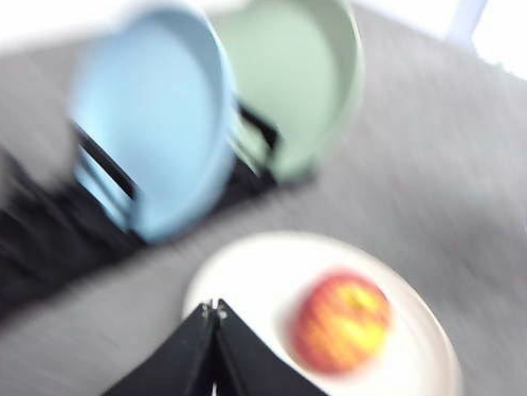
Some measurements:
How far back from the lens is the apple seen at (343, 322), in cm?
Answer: It's roughly 33.0 cm from the lens.
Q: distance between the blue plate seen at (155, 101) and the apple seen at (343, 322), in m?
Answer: I get 0.272 m.
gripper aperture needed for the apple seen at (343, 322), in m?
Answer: It's about 0.076 m across.
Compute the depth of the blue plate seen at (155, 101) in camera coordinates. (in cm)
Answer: Roughly 46.6 cm from the viewpoint.
